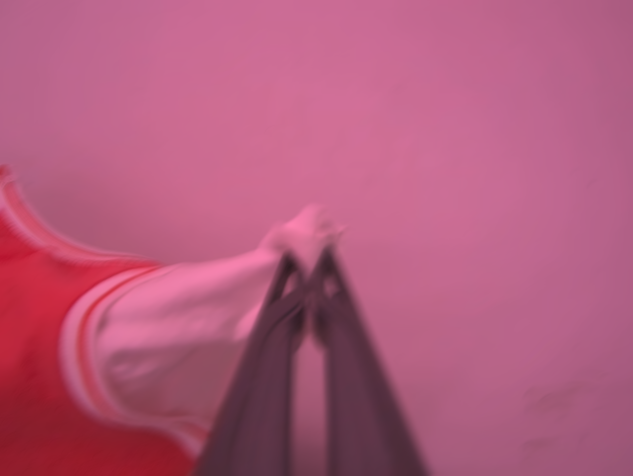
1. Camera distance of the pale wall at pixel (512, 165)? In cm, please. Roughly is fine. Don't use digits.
Thirty-three centimetres.
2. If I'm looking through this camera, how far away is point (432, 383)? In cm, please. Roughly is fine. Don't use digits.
Forty-three centimetres.
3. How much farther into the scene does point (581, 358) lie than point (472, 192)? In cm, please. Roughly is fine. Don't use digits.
Six centimetres.
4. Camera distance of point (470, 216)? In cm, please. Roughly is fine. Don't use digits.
Thirty-five centimetres.
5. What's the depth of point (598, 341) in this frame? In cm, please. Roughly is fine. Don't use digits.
Thirty-nine centimetres.
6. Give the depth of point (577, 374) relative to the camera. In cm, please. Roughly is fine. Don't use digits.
Forty-one centimetres.
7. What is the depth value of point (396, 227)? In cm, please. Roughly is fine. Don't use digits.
Thirty-six centimetres.
